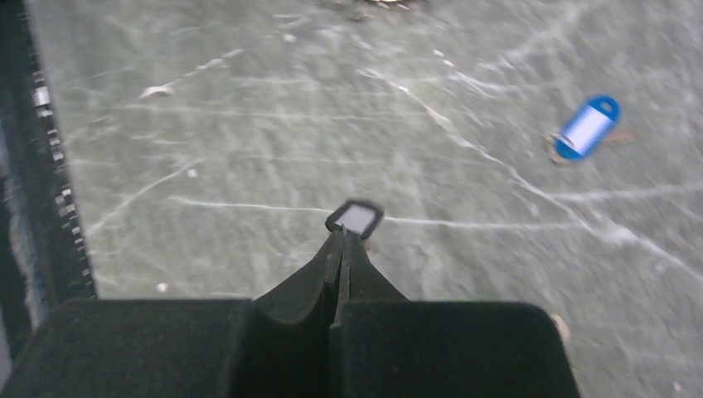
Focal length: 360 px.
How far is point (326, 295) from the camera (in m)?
0.083
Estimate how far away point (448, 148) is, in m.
0.264
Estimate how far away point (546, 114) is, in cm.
24.8
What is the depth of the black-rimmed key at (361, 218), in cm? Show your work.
Actual size ≈ 3.6 cm
Edges: (334, 211), (378, 223)
Size in pixels = √((378 - 334)² + (223 - 211)²) = 46 px
Depth = focal length · actual size / size in pixels = 360 · 3.6 / 46 = 28.2 cm
